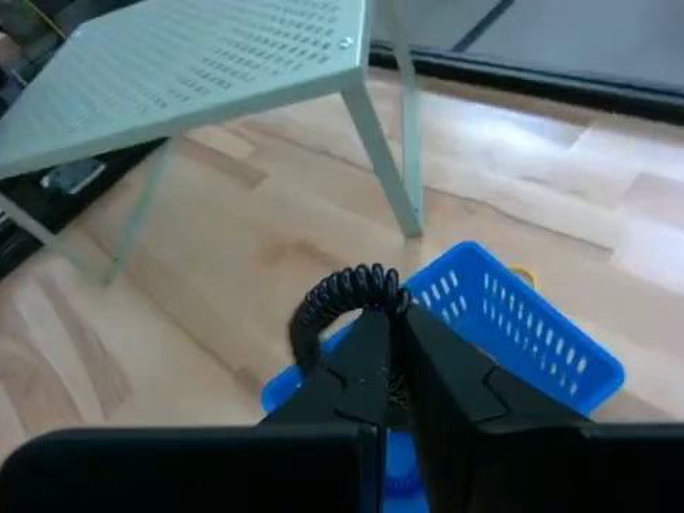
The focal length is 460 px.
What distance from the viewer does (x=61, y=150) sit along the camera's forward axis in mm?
324

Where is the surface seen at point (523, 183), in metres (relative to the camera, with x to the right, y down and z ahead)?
(0.145, -0.058, 0.363)

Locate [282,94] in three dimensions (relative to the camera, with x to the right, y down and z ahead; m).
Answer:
(-0.034, -0.095, 0.273)

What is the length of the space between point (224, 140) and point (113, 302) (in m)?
0.224

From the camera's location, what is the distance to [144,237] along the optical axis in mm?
490

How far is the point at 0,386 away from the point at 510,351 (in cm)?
44.1

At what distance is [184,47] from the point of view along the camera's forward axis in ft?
1.175

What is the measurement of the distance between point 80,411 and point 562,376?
0.361m

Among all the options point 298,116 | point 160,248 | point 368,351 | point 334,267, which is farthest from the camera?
point 298,116

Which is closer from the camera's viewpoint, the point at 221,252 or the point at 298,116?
the point at 221,252

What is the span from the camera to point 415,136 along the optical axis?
43.8 cm

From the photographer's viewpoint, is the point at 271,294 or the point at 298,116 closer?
the point at 271,294

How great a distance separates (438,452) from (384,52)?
20.24 inches

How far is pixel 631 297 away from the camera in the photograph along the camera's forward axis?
28.3 centimetres

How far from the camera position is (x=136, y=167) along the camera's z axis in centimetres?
58.1

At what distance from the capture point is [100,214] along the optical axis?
0.545 metres

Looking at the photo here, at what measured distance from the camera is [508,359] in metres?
0.284
